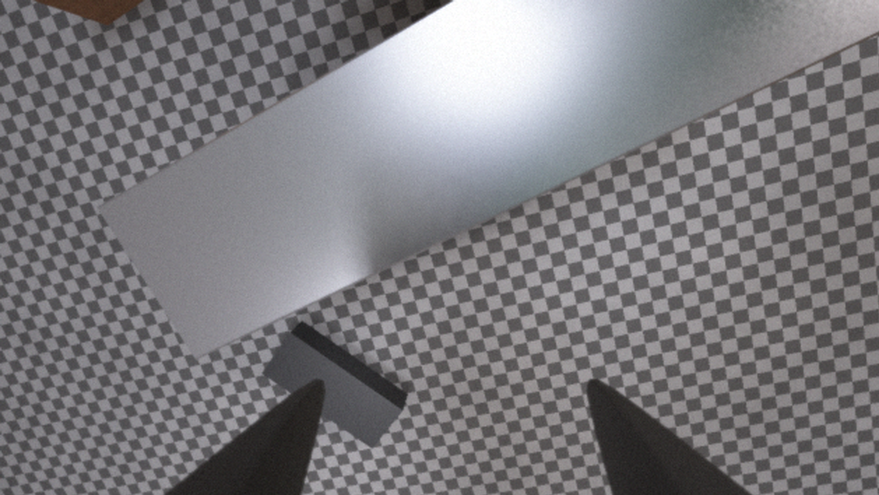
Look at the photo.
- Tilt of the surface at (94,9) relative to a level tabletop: 90°
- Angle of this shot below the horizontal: 76°
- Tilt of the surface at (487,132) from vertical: 90°
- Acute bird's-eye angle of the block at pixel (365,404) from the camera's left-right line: 36°
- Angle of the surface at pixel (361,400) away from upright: 90°
